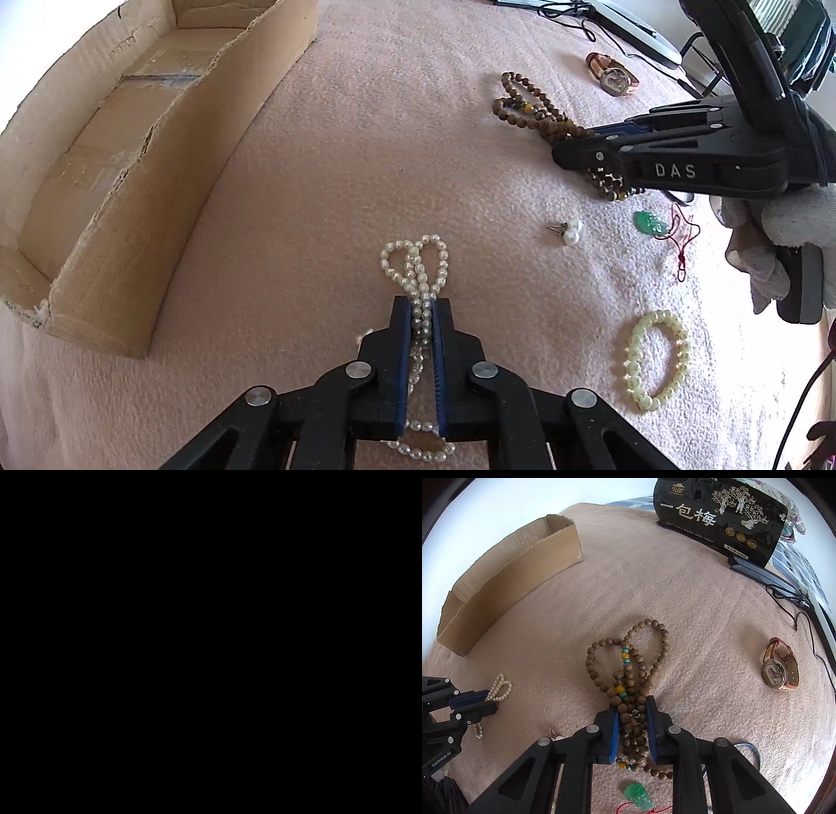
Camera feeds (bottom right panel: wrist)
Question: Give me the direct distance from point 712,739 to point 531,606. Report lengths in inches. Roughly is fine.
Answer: 10 in

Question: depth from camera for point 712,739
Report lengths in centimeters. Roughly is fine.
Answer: 11 cm

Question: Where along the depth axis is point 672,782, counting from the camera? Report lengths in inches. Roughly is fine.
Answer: 4 in

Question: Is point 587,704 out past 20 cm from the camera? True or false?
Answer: false

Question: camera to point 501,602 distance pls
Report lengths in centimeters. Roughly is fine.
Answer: 15 cm

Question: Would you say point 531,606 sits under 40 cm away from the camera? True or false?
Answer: true

